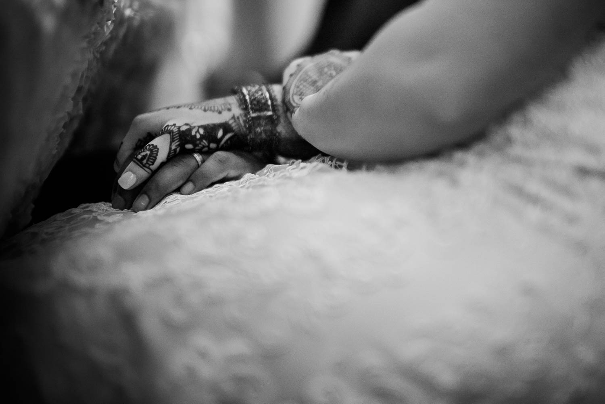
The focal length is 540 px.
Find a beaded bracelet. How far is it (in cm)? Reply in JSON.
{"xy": [259, 116], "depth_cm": 46.3}
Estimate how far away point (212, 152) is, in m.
0.439
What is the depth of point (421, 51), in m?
0.302
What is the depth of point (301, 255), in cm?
28.7
